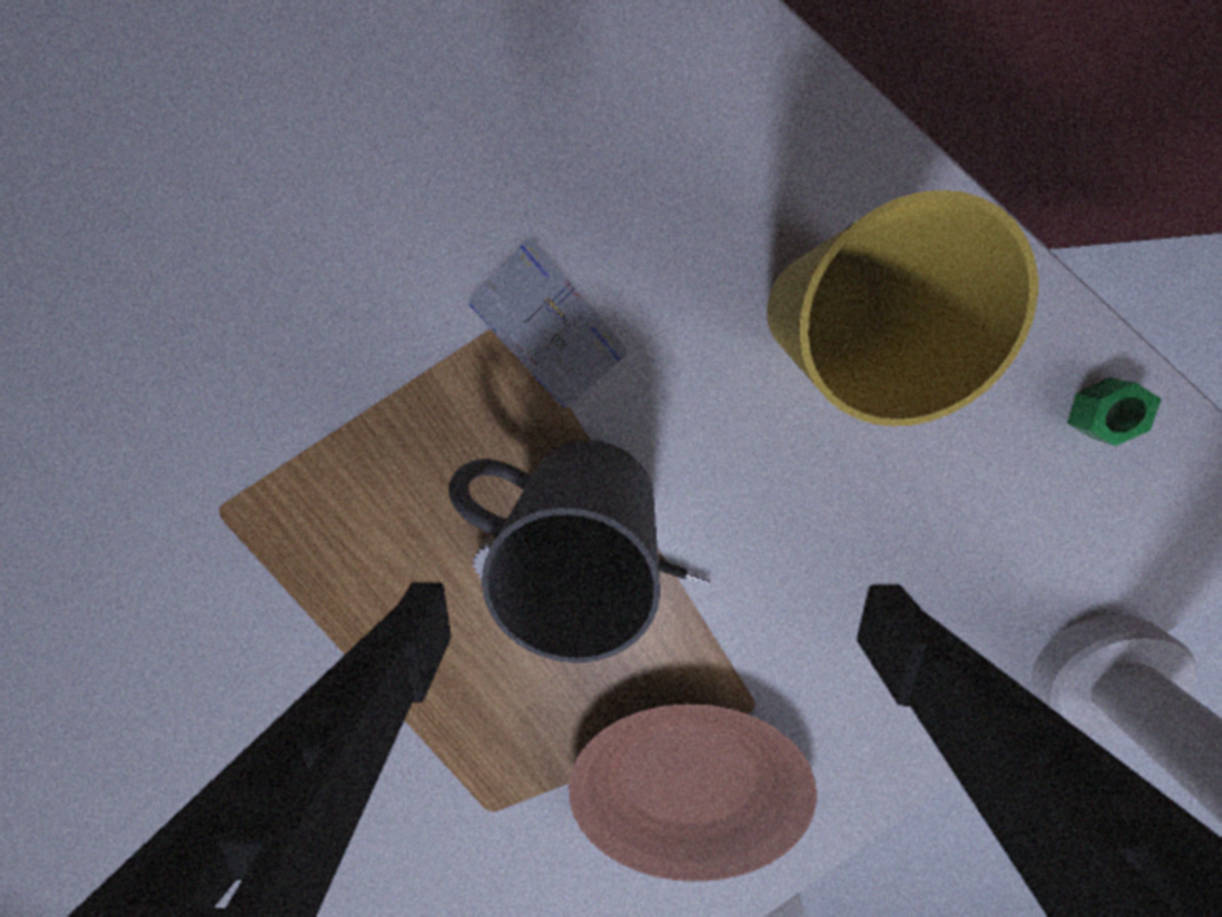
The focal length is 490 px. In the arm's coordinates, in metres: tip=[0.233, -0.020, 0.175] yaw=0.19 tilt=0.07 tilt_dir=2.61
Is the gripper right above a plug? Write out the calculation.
Plug: pixel (680, 572)
Going straight down, the gripper lands at: (645, 411)
Error right in the picture: about 0.027 m
Error up in the picture: about -0.111 m
Picture right, in the arm's axes = (cos(yaw), sin(yaw)) = (cos(0.19), sin(0.19)) = (0.982, 0.189)
Picture up, in the arm's axes = (-sin(yaw), cos(yaw)) = (-0.189, 0.982)
Move = error right * picture right + error up * picture up = 0.027 * (0.982, 0.189) + (-0.111) * (-0.189, 0.982) = (0.047, -0.104) m
New position = tip + move = (0.233, -0.020) + (0.047, -0.104) = (0.280, -0.124) m
Distance to move = sqrt(0.047^2 + (-0.104)^2) = 0.114 m
Lined up (within 0.02 m)? 0.114 >= 0.02, so no
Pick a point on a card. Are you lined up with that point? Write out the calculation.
Card: pixel (547, 323)
Going straight down, the gripper lands at: (645, 411)
Error right in the picture: about -0.059 m
Error up in the picture: about 0.052 m
Picture right, in the arm's axes = (cos(yaw), sin(yaw)) = (cos(0.19), sin(0.19)) = (0.982, 0.189)
Picture up, in the arm's axes = (-sin(yaw), cos(yaw)) = (-0.189, 0.982)
Move = error right * picture right + error up * picture up = -0.059 * (0.982, 0.189) + 0.052 * (-0.189, 0.982) = (-0.068, 0.040) m
New position = tip + move = (0.233, -0.020) + (-0.068, 0.040) = (0.165, 0.020) m
Distance to move = sqrt((-0.068)^2 + 0.040^2) = 0.079 m
Lined up (within 0.02 m)? 0.079 >= 0.02, so no
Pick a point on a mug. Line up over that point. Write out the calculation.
Mug: pixel (569, 558)
Going straight down, the gripper lands at: (645, 411)
Error right in the picture: about -0.048 m
Error up in the picture: about -0.099 m
Picture right, in the arm's axes = (cos(yaw), sin(yaw)) = (cos(0.19), sin(0.19)) = (0.982, 0.189)
Picture up, in the arm's axes = (-sin(yaw), cos(yaw)) = (-0.189, 0.982)
Move = error right * picture right + error up * picture up = -0.048 * (0.982, 0.189) + (-0.099) * (-0.189, 0.982) = (-0.028, -0.106) m
New position = tip + move = (0.233, -0.020) + (-0.028, -0.106) = (0.205, -0.126) m
Distance to move = sqrt((-0.028)^2 + (-0.106)^2) = 0.110 m
Lined up before moving (within 0.02 m)? 0.110 >= 0.02, so no
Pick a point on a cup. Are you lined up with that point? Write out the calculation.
Cup: pixel (909, 308)
Going straight down, the gripper lands at: (645, 411)
Error right in the picture: about 0.129 m
Error up in the picture: about 0.064 m
Picture right, in the arm's axes = (cos(yaw), sin(yaw)) = (cos(0.19), sin(0.19)) = (0.982, 0.189)
Picture up, in the arm's axes = (-sin(yaw), cos(yaw)) = (-0.189, 0.982)
Move = error right * picture right + error up * picture up = 0.129 * (0.982, 0.189) + 0.064 * (-0.189, 0.982) = (0.115, 0.087) m
New position = tip + move = (0.233, -0.020) + (0.115, 0.087) = (0.348, 0.067) m
Distance to move = sqrt(0.115^2 + 0.087^2) = 0.144 m
Lined up (within 0.02 m)? 0.144 >= 0.02, so no
